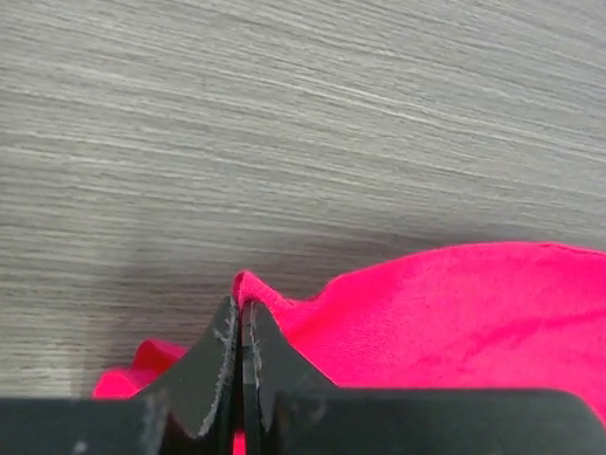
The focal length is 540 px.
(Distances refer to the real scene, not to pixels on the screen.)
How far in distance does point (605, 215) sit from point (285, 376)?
1.071 feet

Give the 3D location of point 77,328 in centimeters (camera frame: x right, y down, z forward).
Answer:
(-8.6, 3.8, 19.8)

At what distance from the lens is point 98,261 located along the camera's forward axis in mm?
204

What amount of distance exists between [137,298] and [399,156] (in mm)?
149

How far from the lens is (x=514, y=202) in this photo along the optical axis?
31.6 centimetres

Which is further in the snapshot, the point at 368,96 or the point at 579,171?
the point at 579,171

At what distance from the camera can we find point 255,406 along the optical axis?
7.8 centimetres

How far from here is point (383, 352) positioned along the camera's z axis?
0.836ft

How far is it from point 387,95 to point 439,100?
3.4 cm

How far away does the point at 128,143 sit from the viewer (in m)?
0.216

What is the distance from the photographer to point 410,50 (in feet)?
0.961

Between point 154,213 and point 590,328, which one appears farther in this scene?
point 590,328

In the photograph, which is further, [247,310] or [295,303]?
[295,303]

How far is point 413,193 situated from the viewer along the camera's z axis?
282 millimetres

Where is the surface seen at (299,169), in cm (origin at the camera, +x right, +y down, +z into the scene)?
(-0.2, -2.7, 25.2)

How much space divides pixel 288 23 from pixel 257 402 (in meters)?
0.218

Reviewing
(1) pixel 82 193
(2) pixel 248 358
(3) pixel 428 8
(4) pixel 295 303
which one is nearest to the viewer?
(2) pixel 248 358

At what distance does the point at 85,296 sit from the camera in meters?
0.201

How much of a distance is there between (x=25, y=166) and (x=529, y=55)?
290mm

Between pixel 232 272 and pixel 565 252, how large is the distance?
19.5 cm

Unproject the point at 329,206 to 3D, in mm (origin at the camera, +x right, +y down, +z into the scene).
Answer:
(12, -10, 257)

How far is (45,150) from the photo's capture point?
0.200 meters

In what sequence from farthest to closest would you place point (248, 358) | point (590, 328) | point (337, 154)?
1. point (590, 328)
2. point (337, 154)
3. point (248, 358)
